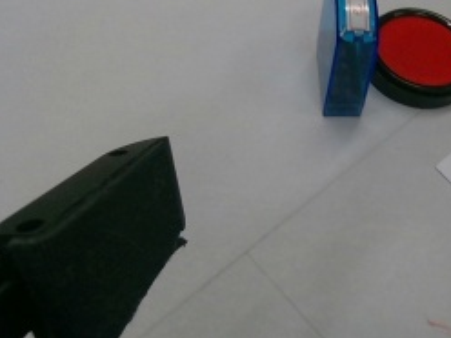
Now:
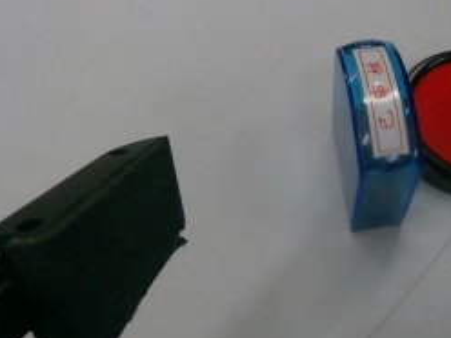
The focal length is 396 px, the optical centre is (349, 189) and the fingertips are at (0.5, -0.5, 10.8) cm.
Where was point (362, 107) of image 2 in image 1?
[343, 11]
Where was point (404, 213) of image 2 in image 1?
[362, 104]
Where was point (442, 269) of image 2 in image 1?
[387, 149]
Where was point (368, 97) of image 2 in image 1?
[348, 2]
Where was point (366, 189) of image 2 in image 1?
[337, 67]
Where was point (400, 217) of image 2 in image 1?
[360, 108]
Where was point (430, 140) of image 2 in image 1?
[386, 60]
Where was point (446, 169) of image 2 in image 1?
[395, 79]
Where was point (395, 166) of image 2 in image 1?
[359, 39]
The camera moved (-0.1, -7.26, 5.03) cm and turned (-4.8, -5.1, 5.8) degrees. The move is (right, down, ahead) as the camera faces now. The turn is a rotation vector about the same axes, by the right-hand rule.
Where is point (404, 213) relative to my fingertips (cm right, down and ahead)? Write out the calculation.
Match in image 1: (362, 104)
Lens distortion: small
Without the rotation = (362, 104) rotated by (4.8, 5.1, -5.8) degrees = (387, 65)
Parallax in y = 65 - 213 = -148 px
Pixels from centre = 65 - 189 = -124 px
Depth = (focal length * move down - pixels from centre * move ahead) / parallax = (396 * (-7.26) - (-124) * 5.03) / (-148) = (-2874.96 - (-623.72)) / (-148) = -2251.24 / (-148) = 15.2 cm
Right of the camera = (x - centre x) * depth / focal length = (404 - 349) * 15.2 / 396 = 2.1 cm
Down from the camera = (y - centre y) * depth / focal length = (213 - 189) * 15.2 / 396 = 0.9 cm
Offset = (right, down, depth) - fingertips = (2.1, 0.9, 15.2) - (0.5, -0.5, 10.8) = (1.6, 1.4, 4.4) cm
Between the fingers? no
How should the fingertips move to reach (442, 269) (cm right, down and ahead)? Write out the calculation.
Match in image 1: (387, 149)
Lens distortion: small
Without the rotation = (387, 149) rotated by (4.8, 5.1, -5.8) degrees = (418, 109)
Parallax in y = 109 - 269 = -160 px
Pixels from centre = 109 - 189 = -80 px
Depth = (focal length * move down - pixels from centre * move ahead) / parallax = (396 * (-7.26) - (-80) * 5.03) / (-160) = (-2874.96 - (-402.4)) / (-160) = -2472.56 / (-160) = 15.5 cm
Right of the camera = (x - centre x) * depth / focal length = (442 - 349) * 15.5 / 396 = 3.6 cm
Down from the camera = (y - centre y) * depth / focal length = (269 - 189) * 15.5 / 396 = 3.1 cm
Offset = (right, down, depth) - fingertips = (3.6, 3.1, 15.5) - (0.5, -0.5, 10.8) = (3.1, 3.6, 4.7) cm
Between the fingers? no
